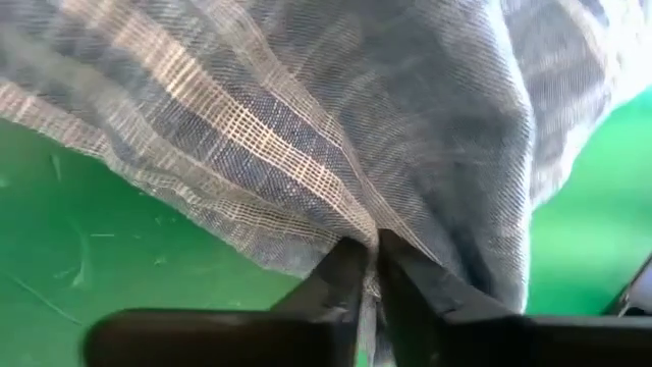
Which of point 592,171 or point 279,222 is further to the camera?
point 592,171

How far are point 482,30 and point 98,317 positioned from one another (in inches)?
5.60

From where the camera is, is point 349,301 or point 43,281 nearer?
point 349,301

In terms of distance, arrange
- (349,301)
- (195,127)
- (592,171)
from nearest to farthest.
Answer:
(349,301) → (195,127) → (592,171)

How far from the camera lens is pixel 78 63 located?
0.081m

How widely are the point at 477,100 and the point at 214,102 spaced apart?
70 millimetres

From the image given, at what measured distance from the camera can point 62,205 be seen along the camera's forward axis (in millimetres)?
96

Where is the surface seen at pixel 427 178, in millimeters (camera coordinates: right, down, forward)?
(32, -3, 106)

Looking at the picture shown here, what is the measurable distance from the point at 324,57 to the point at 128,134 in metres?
0.057

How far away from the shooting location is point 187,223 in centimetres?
11.5

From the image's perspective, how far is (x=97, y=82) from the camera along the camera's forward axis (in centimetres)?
8.3

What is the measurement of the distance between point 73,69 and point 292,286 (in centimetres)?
10.3

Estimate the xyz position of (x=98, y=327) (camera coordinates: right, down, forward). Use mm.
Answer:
(-26, 16, 36)

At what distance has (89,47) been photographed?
0.260 feet

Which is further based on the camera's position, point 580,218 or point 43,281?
point 580,218

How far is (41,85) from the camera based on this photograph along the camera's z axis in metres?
0.081

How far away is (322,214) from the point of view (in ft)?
0.319

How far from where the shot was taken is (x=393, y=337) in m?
0.083

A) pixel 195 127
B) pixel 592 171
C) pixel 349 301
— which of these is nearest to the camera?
pixel 349 301

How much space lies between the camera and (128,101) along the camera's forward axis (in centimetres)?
8.5

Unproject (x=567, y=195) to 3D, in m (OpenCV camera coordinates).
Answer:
(0.165, 0.006, 0.226)

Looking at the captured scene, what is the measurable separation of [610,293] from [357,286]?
35.8 cm

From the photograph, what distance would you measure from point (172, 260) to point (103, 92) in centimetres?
5.9
